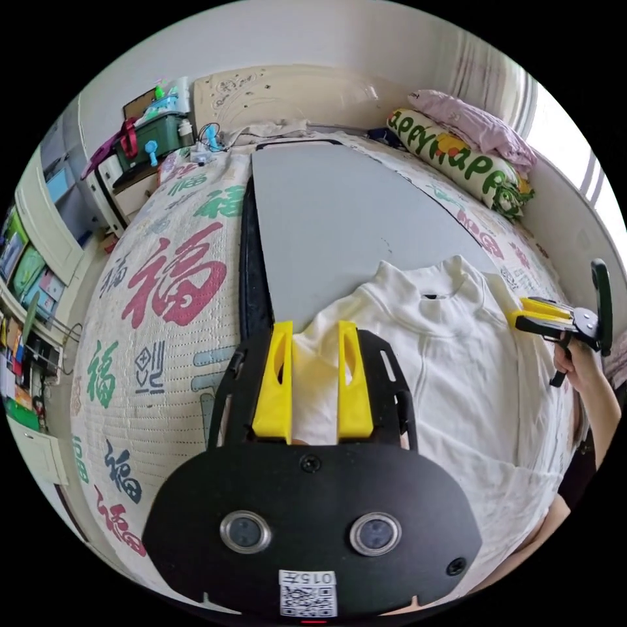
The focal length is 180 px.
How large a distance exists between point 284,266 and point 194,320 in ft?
0.58

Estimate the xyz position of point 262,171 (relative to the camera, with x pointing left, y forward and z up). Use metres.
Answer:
(0.198, 0.521, 0.542)

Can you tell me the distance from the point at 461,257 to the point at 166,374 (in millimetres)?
593

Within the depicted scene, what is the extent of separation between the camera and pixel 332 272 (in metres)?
0.30

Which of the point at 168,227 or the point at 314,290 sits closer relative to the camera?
the point at 314,290

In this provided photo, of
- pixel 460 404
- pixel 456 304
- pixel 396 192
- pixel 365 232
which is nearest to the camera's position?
pixel 460 404

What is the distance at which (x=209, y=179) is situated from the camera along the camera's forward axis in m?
0.55

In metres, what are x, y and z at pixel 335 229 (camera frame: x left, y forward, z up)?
(-0.038, 0.351, 0.187)

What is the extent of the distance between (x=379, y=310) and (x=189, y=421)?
31.0 centimetres

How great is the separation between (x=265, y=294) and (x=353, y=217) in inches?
10.91

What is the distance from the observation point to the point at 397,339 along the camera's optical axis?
0.795ft

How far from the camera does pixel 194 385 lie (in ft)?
0.70

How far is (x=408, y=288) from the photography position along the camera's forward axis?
0.27 meters

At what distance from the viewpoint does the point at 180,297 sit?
0.923 ft

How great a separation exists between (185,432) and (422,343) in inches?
13.98

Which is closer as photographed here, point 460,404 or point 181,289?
point 460,404

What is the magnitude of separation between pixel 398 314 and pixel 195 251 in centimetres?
42.1

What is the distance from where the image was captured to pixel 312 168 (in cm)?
53.6

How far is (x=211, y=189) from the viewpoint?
0.48 m

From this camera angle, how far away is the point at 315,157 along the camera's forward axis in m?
0.63

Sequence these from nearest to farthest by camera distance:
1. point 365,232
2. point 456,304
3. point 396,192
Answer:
point 456,304
point 365,232
point 396,192

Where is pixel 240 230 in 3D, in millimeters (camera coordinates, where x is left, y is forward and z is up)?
(175, 370, 206)

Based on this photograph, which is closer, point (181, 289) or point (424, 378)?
point (424, 378)
